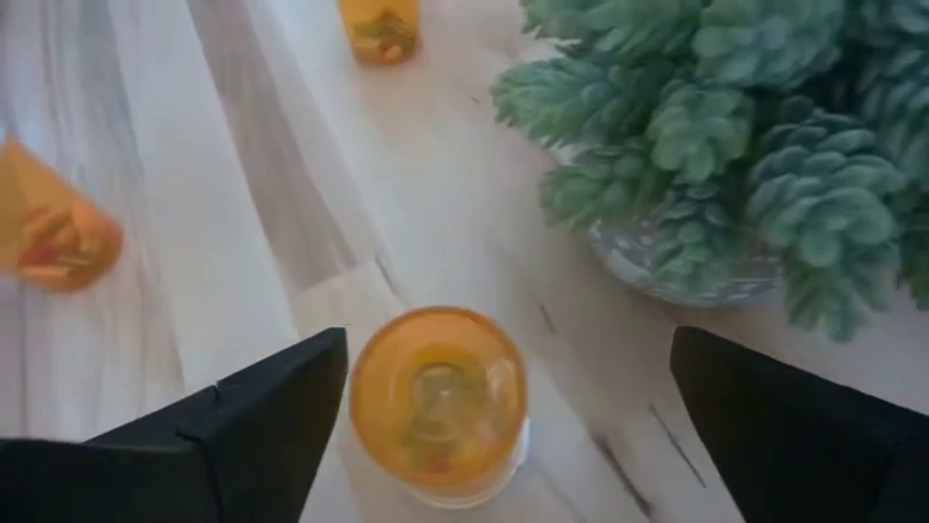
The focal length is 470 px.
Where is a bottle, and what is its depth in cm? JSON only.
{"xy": [382, 21], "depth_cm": 23.0}
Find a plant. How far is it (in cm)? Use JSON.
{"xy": [741, 106], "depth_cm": 8.7}
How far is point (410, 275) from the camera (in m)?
0.19
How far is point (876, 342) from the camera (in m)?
0.17
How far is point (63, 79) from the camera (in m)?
0.26
